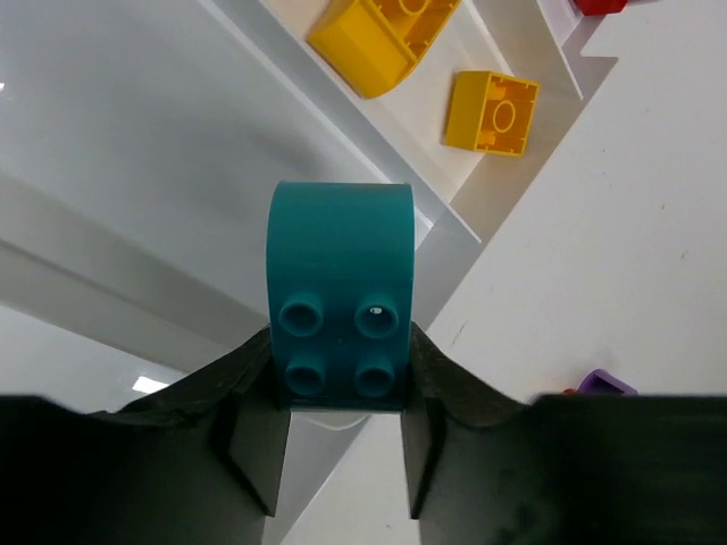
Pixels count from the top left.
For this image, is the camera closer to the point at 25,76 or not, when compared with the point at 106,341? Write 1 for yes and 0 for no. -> 1
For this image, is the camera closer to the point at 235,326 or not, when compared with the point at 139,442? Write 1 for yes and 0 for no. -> 0
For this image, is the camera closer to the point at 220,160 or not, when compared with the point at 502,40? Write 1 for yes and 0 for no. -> 1
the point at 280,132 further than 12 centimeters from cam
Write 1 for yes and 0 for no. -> 1
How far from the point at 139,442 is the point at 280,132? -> ~13.9 centimeters
